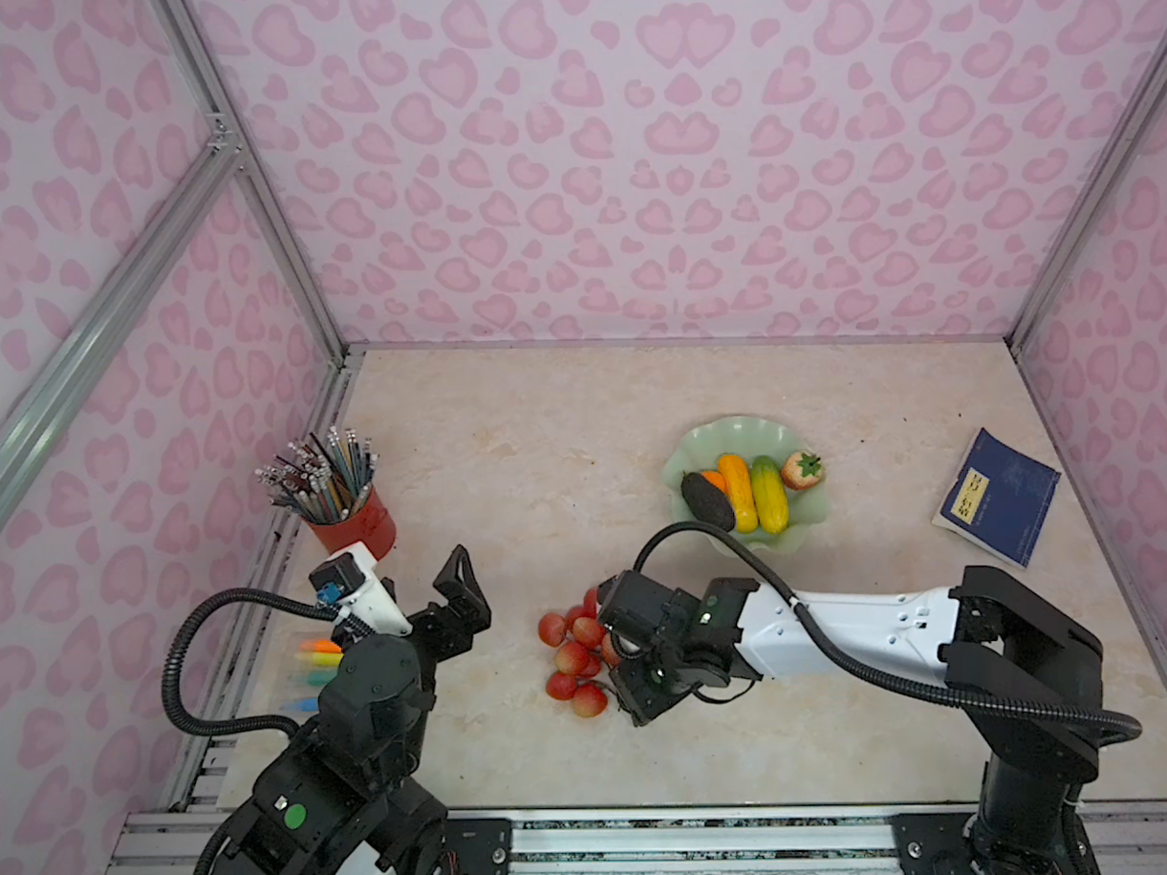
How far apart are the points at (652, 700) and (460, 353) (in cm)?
71.1
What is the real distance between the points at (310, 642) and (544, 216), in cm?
66.6
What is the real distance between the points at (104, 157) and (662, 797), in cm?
92.0
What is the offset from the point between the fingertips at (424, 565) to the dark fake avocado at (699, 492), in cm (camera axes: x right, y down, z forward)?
29.9, -4.6, 23.4
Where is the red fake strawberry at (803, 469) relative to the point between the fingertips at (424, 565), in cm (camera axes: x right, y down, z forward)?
44.0, -7.7, 23.3
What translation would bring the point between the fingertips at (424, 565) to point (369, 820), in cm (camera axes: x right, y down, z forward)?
1.8, 14.6, -19.7
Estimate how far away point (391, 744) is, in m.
0.546
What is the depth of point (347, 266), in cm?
114.2
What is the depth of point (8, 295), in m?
0.647
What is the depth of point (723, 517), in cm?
94.6
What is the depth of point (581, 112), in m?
0.963
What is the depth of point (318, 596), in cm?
58.2
